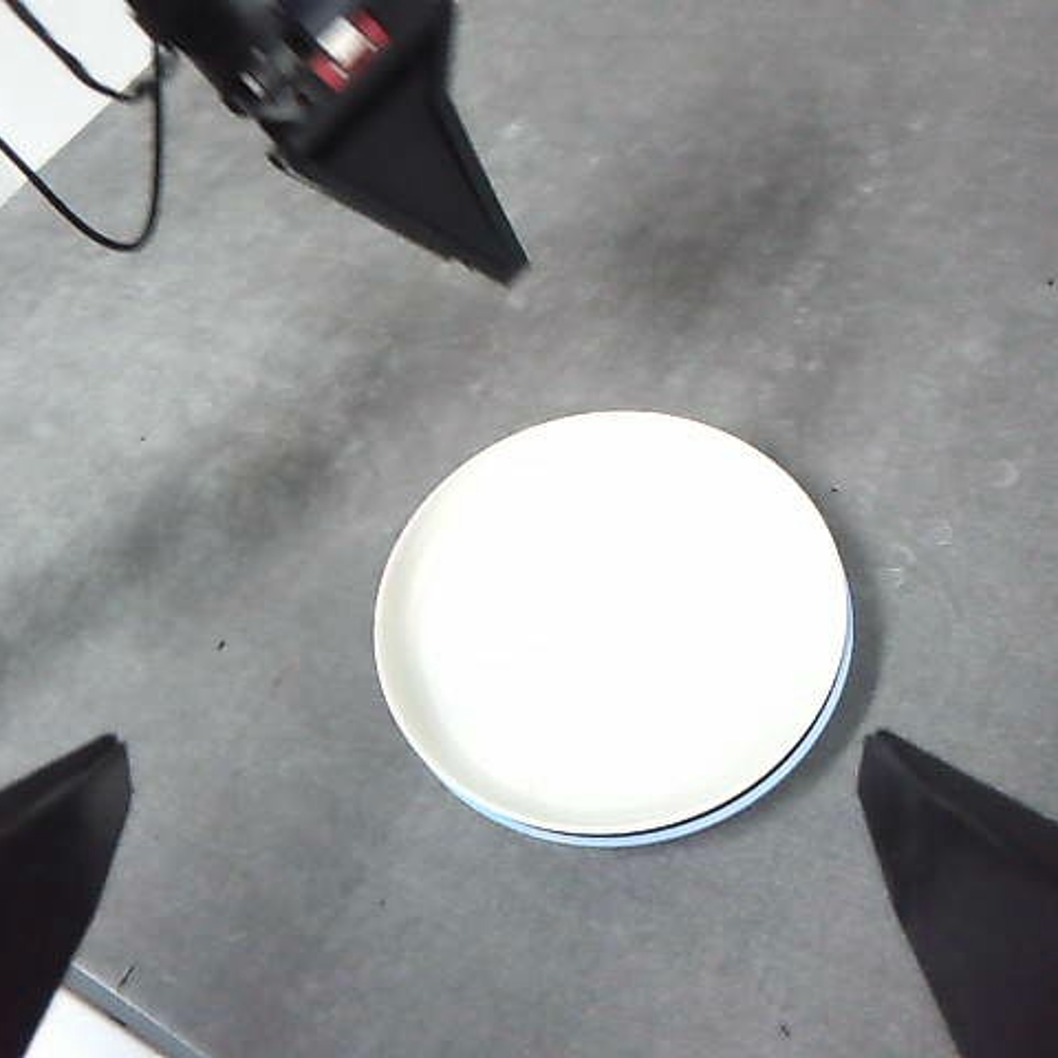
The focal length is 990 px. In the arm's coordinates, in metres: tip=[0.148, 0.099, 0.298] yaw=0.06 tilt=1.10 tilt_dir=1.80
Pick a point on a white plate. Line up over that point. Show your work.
White plate: pixel (609, 620)
Spot straight below the gripper: below the picture
Offset right in the picture ≈ -0.029 m
Offset up in the picture ≈ 0.201 m
Picture right, in the arm's axes = (cos(yaw), sin(yaw)) = (cos(0.06), sin(0.06)) = (0.998, 0.060)
Picture up, in the arm's axes = (-sin(yaw), cos(yaw)) = (-0.060, 0.998)
Move = offset right · picture right + offset up · picture up = -0.029 · (0.998, 0.060) + 0.201 · (-0.060, 0.998) = (-0.041, 0.199) m
Target = tip + move = (0.148, 0.099) + (-0.041, 0.199) = (0.107, 0.298) m
Length of the move = √((-0.041)² + 0.199²) = 0.203 m
Lined up before the move (within 0.02 m)? 0.203 ≥ 0.02, so no
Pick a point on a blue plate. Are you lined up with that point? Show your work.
Blue plate: pixel (774, 781)
Spot straight below the gripper: below the picture
Offset right in the picture ≈ 0.030 m
Offset up in the picture ≈ 0.114 m
Picture right, in the arm's axes = (cos(yaw), sin(yaw)) = (cos(0.06), sin(0.06)) = (0.998, 0.060)
Picture up, in the arm's axes = (-sin(yaw), cos(yaw)) = (-0.060, 0.998)
Move = offset right · picture right + offset up · picture up = 0.030 · (0.998, 0.060) + 0.114 · (-0.060, 0.998) = (0.023, 0.116) m
Target = tip + move = (0.148, 0.099) + (0.023, 0.116) = (0.171, 0.215) m
Length of the move = √(0.023² + 0.116²) = 0.118 m
Lined up (within 0.02 m)? 0.118 ≥ 0.02, so no
